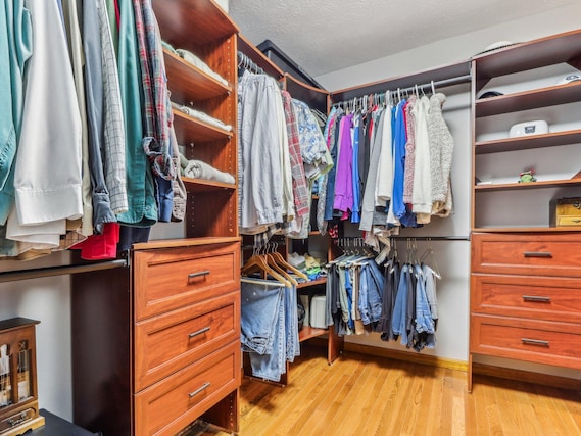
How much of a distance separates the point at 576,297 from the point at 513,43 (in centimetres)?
151

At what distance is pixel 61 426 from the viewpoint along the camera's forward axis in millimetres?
951

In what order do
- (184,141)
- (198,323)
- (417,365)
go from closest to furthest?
(198,323), (184,141), (417,365)

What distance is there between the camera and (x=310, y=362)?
2.26 meters

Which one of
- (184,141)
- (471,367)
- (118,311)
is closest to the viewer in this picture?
(118,311)

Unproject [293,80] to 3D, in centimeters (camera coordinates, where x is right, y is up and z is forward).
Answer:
(2, 88, 194)

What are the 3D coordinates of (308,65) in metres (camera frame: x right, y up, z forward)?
(0.15, 1.28, 2.55)

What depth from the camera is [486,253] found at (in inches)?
72.7

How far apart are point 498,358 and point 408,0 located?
236cm

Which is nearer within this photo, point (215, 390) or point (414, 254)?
point (215, 390)

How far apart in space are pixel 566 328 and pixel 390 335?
35.3 inches

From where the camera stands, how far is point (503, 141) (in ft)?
6.01

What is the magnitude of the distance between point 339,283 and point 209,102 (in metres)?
1.40

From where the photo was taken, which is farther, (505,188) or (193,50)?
(505,188)

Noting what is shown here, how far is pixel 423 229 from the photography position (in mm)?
2281

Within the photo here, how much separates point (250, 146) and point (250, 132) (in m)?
0.07

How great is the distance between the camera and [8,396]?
2.95 ft

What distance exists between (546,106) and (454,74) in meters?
0.59

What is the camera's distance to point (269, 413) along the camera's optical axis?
1.62m

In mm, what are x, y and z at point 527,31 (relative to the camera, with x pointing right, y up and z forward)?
(1526, 1209, 2028)

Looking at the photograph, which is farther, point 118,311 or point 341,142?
point 341,142

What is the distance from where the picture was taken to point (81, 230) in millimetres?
690

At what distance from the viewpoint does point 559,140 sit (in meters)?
1.87
